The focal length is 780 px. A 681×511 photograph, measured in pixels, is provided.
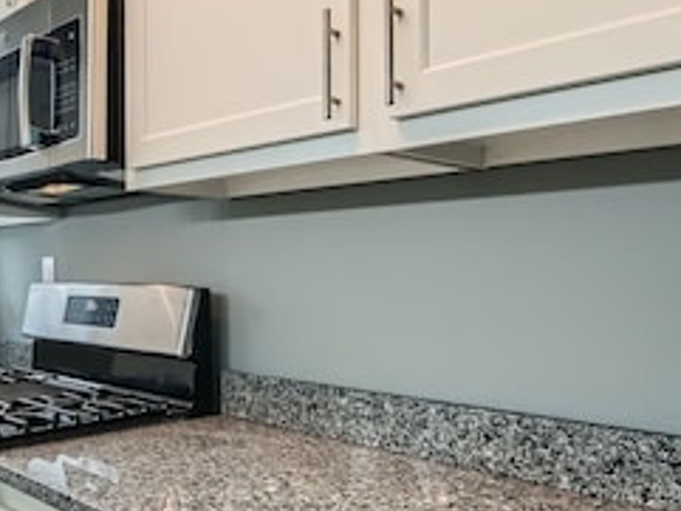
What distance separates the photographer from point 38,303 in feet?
7.01

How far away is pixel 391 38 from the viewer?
1.14 m

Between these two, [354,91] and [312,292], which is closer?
[354,91]

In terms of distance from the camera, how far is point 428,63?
3.64 ft

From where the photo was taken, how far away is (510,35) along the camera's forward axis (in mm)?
1040

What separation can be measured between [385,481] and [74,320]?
1.07 m

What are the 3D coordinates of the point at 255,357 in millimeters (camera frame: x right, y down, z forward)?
(-201, 231, 1755)

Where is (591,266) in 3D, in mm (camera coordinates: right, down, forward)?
(369, 19, 1324)

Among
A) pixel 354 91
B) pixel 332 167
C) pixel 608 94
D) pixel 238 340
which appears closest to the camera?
pixel 608 94

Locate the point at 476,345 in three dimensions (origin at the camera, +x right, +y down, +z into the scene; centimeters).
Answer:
(22, 16, 143)

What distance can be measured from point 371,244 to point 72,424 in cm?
69

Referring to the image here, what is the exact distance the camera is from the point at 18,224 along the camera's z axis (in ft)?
8.13

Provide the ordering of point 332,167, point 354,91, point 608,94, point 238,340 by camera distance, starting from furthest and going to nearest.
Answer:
point 238,340
point 332,167
point 354,91
point 608,94

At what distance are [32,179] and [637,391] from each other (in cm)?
128

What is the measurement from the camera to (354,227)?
160 cm

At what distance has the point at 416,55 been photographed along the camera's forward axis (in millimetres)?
1120

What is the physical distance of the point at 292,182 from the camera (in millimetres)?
1613

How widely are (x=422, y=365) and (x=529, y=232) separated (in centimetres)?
31

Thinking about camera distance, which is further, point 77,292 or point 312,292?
point 77,292

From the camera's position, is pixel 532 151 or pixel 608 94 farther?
pixel 532 151

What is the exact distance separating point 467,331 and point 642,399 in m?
0.29

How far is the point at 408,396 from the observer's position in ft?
4.94

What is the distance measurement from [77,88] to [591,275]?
100cm
